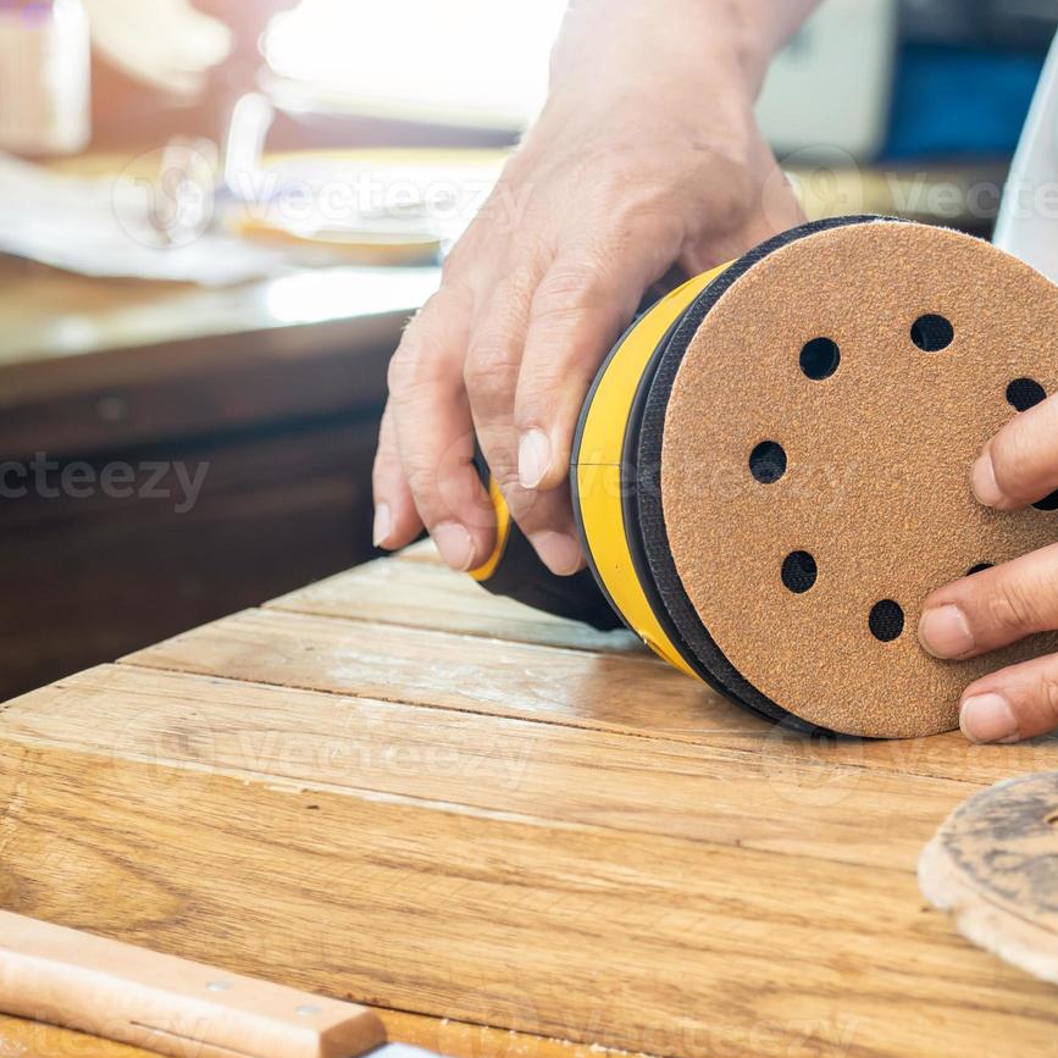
[request] More than 0.07 metres wide: is that true of the palm sander at pixel <819, 470>? (Y/N)
[reply] Y
